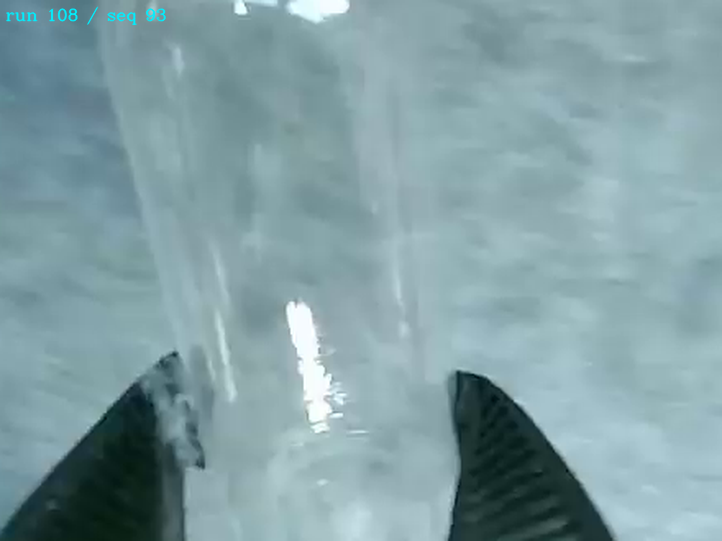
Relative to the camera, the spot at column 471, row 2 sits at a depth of 13.7 cm.
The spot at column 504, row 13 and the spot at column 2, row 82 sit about 9.6 cm from each other.
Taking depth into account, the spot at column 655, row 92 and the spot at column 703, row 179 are 2.1 cm apart.
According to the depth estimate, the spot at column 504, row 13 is 13.8 cm from the camera.
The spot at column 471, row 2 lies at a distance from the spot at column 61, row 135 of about 8.3 cm.
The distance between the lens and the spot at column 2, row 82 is 14.0 cm.
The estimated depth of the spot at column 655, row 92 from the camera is 14.4 cm.
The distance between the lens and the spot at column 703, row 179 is 15.1 cm.
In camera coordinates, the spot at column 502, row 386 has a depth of 16.7 cm.
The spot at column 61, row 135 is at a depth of 14.4 cm.
